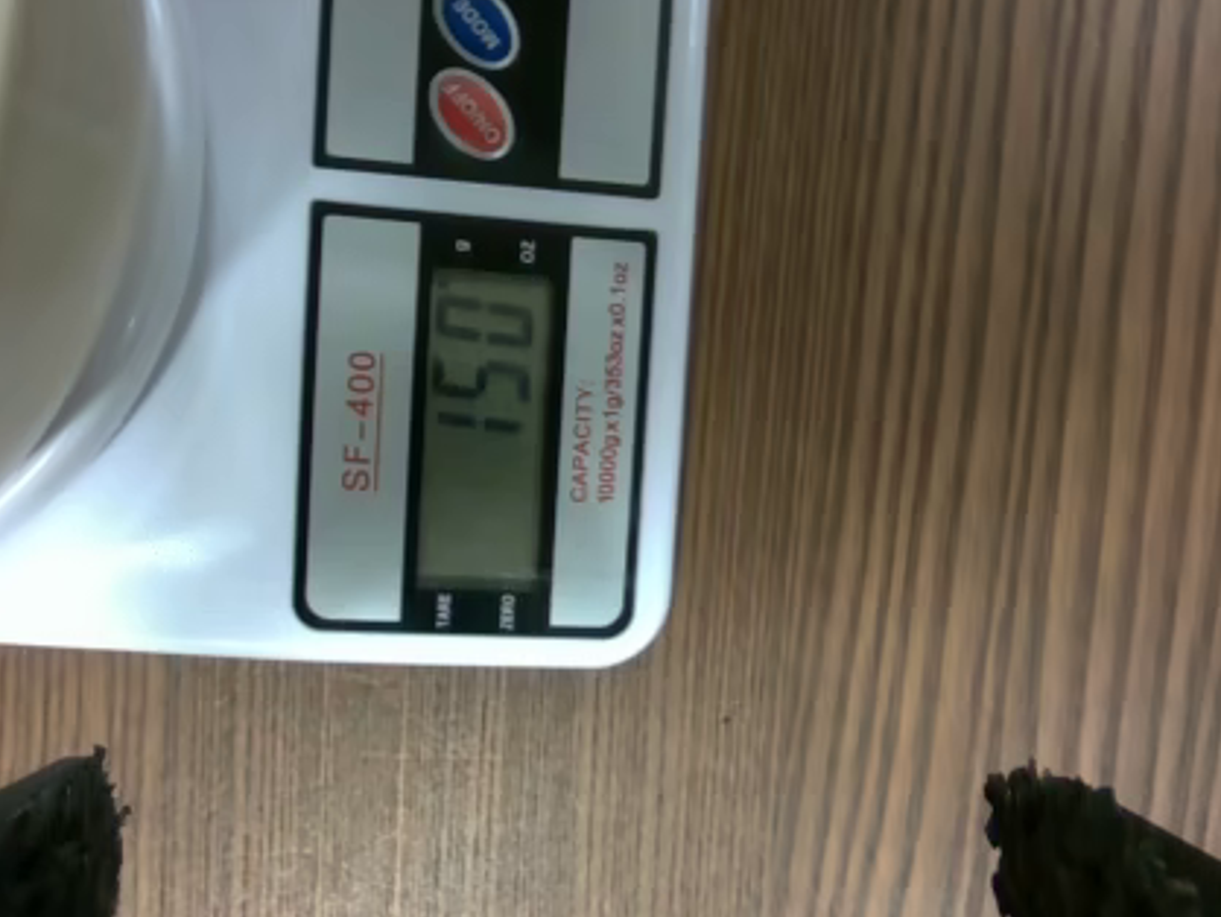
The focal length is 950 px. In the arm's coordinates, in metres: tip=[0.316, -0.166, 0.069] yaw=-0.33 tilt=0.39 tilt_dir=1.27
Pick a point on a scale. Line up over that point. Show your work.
Scale: at (375, 489)
Going straight down, the gripper lands at: (580, 658)
Offset right in the image ≈ -0.033 m
Offset up in the image ≈ 0.028 m
Image right, in the arm's axes = (cos(yaw), sin(yaw)) = (cos(-0.33), sin(-0.33)) = (0.946, -0.324)
Image up, in the arm's axes = (-sin(yaw), cos(yaw)) = (0.324, 0.946)
Move = offset right * image right + offset up * image up = -0.033 * (0.946, -0.324) + 0.028 * (0.324, 0.946) = (-0.022, 0.037) m
Target = tip + move = (0.316, -0.166) + (-0.022, 0.037) = (0.294, -0.129) m
Length of the move = sqrt((-0.022)^2 + 0.037^2) = 0.043 m
Lined up before moving (within 0.02 m)? 0.043 >= 0.02, so no
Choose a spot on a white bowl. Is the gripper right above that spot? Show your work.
White bowl: at (68, 147)
Going straight down, the gripper lands at: (580, 658)
Offset right in the image ≈ -0.044 m
Offset up in the image ≈ 0.063 m
Image right, in the arm's axes = (cos(yaw), sin(yaw)) = (cos(-0.33), sin(-0.33)) = (0.946, -0.324)
Image up, in the arm's axes = (-sin(yaw), cos(yaw)) = (0.324, 0.946)
Move = offset right * image right + offset up * image up = -0.044 * (0.946, -0.324) + 0.063 * (0.324, 0.946) = (-0.021, 0.074) m
Target = tip + move = (0.316, -0.166) + (-0.021, 0.074) = (0.295, -0.092) m
Length of the move = sqrt((-0.021)^2 + 0.074^2) = 0.077 m
Lined up (within 0.02 m)? 0.077 >= 0.02, so no
